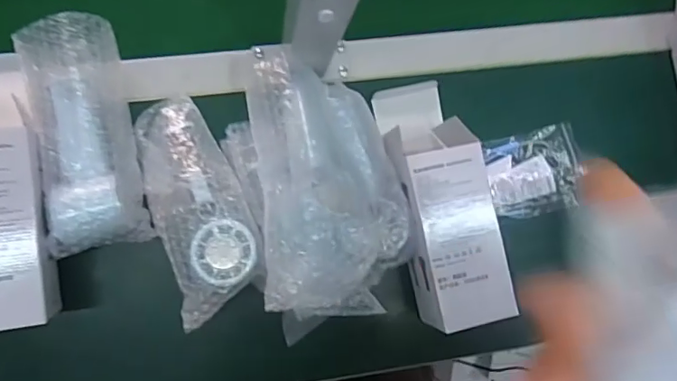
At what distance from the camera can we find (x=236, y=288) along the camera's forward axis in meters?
0.454

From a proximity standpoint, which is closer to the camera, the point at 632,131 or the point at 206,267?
the point at 206,267

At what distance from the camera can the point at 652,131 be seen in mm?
625

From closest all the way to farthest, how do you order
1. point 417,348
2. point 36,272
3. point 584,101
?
point 36,272 → point 417,348 → point 584,101

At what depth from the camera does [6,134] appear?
16.46 inches

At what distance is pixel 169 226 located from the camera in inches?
18.21

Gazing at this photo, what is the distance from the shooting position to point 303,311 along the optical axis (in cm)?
47.0

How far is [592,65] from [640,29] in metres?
0.069

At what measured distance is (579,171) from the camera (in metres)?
0.562

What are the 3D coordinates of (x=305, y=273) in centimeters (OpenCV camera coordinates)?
(-2.6, 6.6, 42.1)

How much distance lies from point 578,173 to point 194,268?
15.84 inches

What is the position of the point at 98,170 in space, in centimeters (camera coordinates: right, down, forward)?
(-20.4, -1.7, 44.1)

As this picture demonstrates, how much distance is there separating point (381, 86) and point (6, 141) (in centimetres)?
33.7

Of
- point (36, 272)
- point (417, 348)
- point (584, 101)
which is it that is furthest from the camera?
point (584, 101)

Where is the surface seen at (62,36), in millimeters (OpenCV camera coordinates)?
(-233, -130, 437)

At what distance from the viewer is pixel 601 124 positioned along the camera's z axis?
692mm

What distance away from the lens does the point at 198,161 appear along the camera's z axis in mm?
461

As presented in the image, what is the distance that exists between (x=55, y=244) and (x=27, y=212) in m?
0.037

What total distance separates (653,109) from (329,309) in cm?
44.7

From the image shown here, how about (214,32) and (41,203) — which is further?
(214,32)

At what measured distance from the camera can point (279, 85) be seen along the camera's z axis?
442mm

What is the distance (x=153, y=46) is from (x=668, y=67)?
58.9 cm

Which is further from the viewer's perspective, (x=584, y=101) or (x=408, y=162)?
(x=584, y=101)
